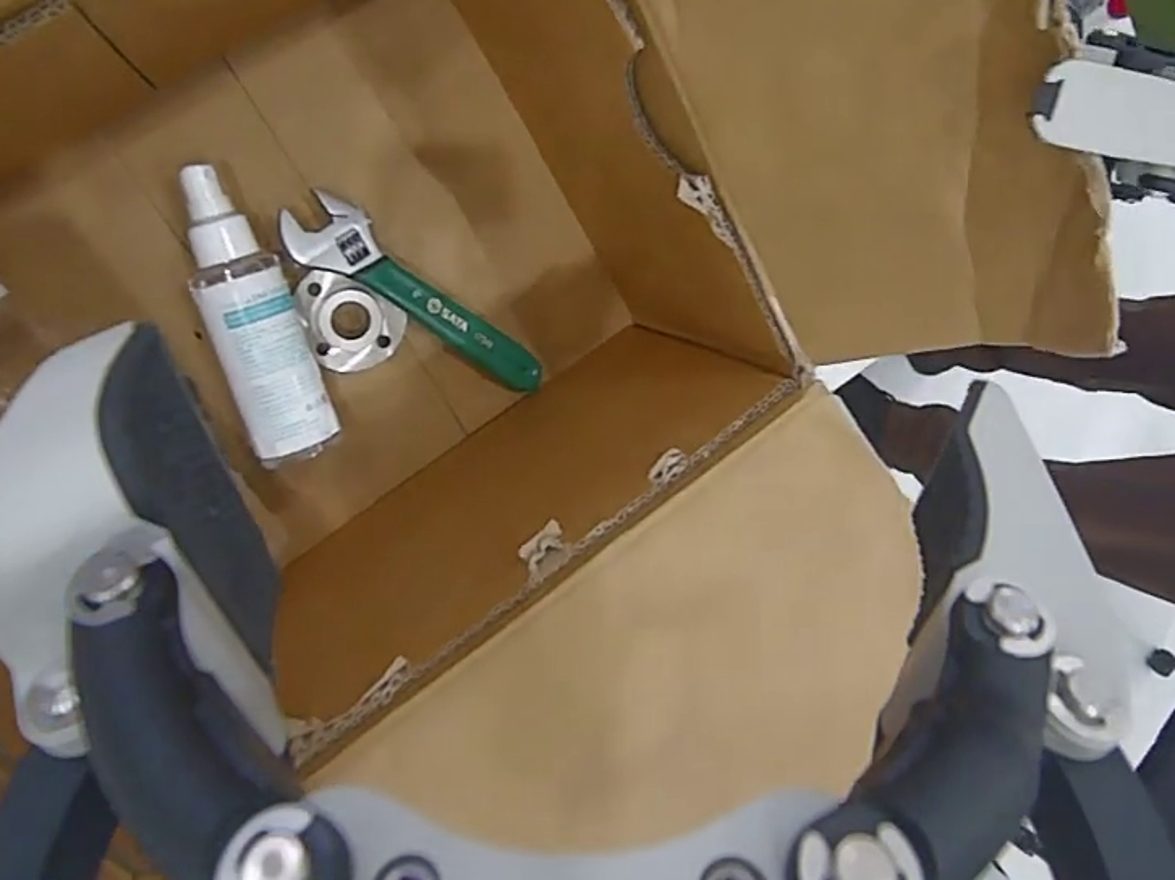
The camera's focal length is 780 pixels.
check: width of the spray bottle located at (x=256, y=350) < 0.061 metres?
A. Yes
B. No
A
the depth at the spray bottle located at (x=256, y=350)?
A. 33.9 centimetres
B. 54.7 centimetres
A
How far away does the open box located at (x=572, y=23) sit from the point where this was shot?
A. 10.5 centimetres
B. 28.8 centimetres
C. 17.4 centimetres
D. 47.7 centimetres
B
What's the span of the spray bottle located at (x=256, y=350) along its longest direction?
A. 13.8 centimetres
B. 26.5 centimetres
A
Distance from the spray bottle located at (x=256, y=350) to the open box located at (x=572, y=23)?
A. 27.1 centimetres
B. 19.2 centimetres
B
